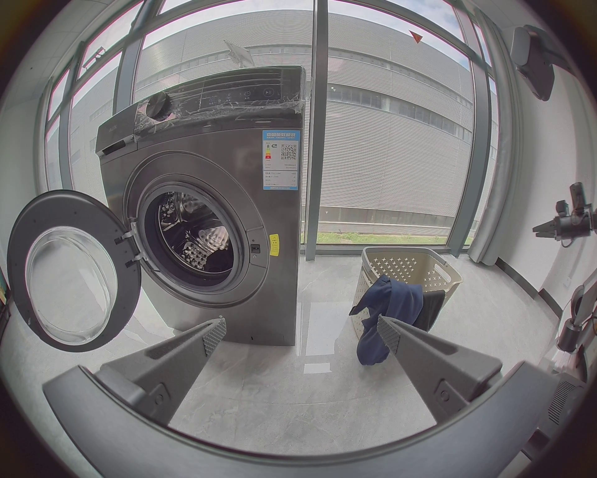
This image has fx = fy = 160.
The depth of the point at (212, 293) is 17.3 in.
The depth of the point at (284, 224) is 13.2 in.
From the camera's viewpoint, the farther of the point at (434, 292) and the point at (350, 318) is the point at (350, 318).
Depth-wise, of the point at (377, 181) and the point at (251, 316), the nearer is the point at (251, 316).
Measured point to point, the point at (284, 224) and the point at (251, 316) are 13.3 in apart.
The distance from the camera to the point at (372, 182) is 42.4 in.
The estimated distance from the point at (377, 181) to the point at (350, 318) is 37.1 in.
